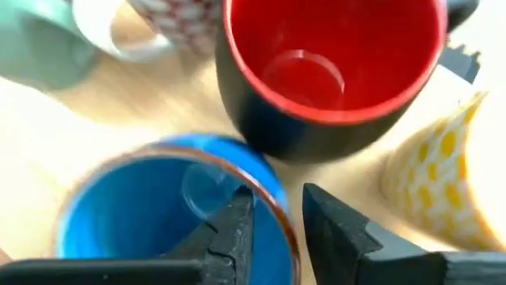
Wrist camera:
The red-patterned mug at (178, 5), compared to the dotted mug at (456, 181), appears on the left side in the image.
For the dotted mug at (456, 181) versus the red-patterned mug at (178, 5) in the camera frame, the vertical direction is down.
